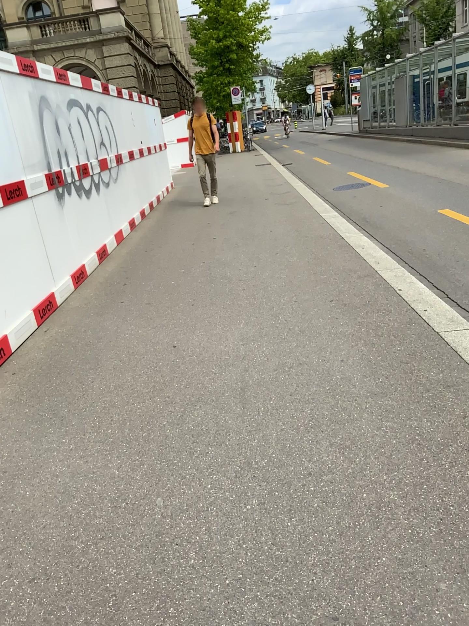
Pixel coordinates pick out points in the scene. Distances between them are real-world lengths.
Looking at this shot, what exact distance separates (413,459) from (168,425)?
1.16 meters

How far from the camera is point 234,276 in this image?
4914 mm

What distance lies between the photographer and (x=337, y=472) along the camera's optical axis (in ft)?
6.98

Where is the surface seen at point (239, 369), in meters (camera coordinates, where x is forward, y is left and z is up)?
(3.11, -0.02, -0.35)

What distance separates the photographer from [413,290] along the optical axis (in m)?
4.12

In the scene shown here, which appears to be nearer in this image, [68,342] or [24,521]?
[24,521]

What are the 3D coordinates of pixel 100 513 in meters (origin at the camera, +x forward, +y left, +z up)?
(2.04, 0.53, -0.79)

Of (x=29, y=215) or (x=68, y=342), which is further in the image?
(x=29, y=215)

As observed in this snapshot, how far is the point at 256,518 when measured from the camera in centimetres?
192

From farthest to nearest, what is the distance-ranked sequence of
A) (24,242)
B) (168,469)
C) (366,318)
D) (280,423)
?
(24,242), (366,318), (280,423), (168,469)

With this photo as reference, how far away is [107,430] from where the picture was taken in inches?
103

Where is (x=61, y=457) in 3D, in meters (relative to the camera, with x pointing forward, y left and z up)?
(2.43, 0.82, -0.68)

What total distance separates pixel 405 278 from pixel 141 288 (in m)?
2.36

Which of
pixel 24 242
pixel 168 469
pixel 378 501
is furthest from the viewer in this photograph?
pixel 24 242

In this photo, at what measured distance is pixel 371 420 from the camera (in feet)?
8.04

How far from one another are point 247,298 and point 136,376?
4.73ft

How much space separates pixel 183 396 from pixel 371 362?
1100mm

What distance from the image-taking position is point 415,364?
2934 millimetres

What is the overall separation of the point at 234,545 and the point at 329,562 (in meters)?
0.33

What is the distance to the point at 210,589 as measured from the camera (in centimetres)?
165

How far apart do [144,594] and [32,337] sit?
277cm

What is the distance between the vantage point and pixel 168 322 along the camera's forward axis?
3.96 metres
